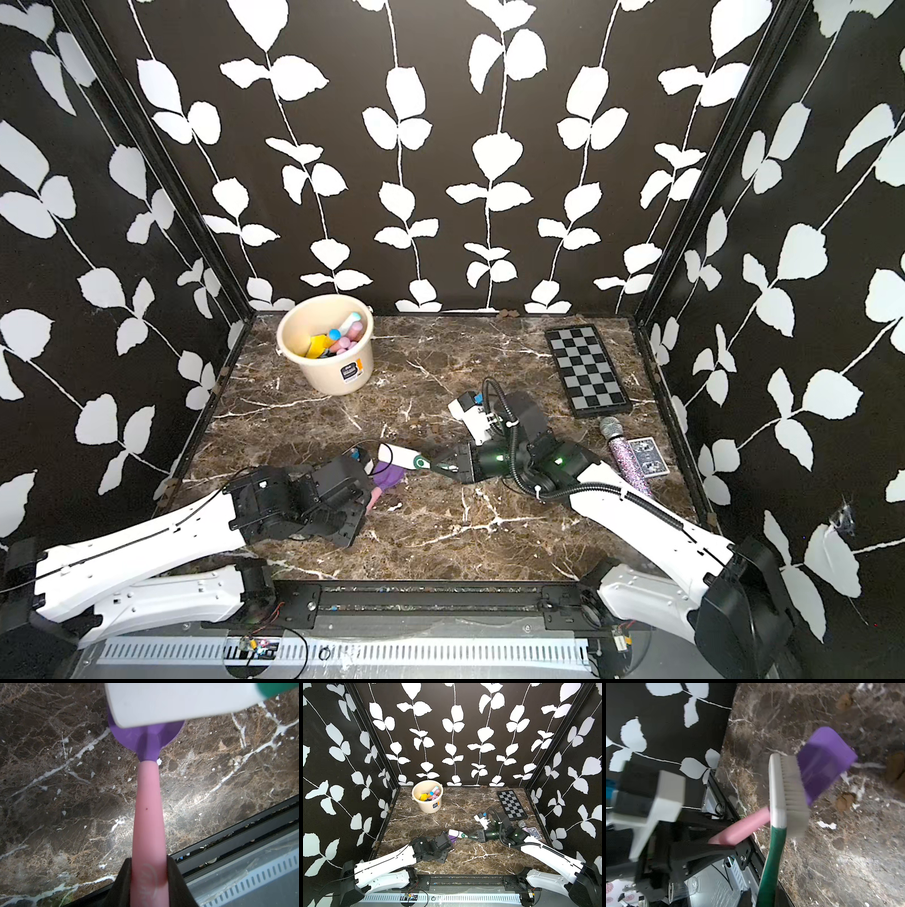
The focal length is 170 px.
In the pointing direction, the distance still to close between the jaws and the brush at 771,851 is 0.8 in.
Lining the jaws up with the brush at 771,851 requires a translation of 0.2 in to the right and 0.5 in up.
